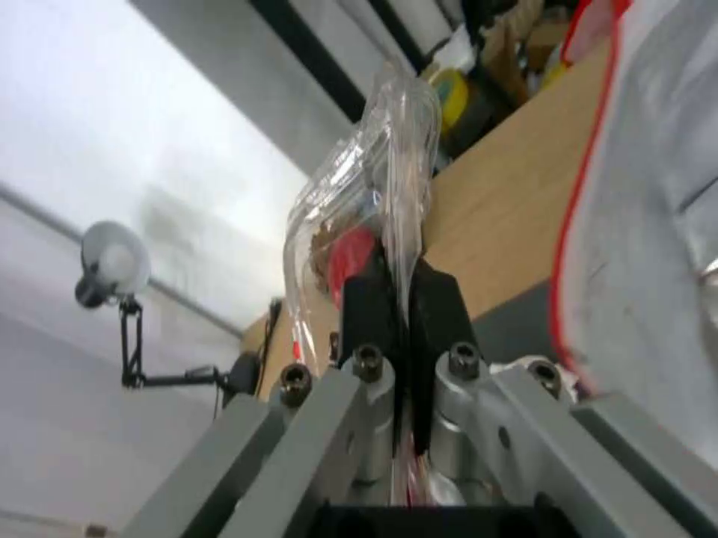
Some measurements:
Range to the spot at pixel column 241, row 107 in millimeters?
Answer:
666
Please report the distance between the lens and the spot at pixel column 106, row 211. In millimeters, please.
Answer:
851
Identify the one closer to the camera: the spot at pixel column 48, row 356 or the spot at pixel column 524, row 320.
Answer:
spot at pixel column 524, row 320
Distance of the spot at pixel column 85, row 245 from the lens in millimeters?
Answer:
666
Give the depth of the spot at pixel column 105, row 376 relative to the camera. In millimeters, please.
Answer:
1131
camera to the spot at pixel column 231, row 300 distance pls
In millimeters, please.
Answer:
1066
